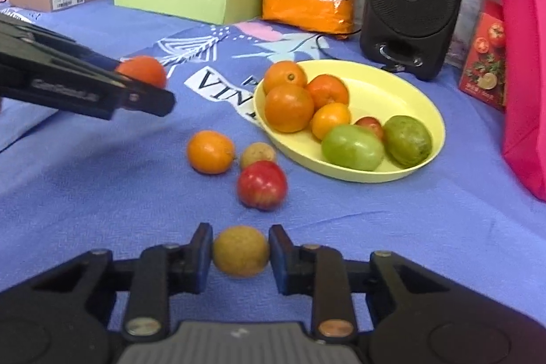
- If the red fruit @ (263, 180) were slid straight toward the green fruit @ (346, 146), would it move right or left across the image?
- Right.
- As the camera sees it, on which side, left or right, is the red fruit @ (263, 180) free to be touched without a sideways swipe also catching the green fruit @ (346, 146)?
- Left.
